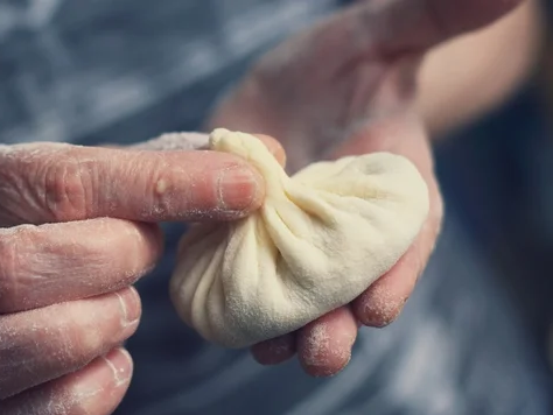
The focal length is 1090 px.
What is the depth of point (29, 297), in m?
0.27
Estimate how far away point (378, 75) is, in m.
0.35
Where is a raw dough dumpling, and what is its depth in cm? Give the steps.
Pixel: (296, 244)
Edge pixels: (177, 311), (420, 176)
Size in pixels = sqrt((420 - 177)**2 + (311 - 176)**2) = 278 px
Physical size ~ 7.4 cm
Distance = focal length * physical size / size in pixels = 1090 * 7.4 / 278 = 29.0 cm
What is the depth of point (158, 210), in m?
0.27
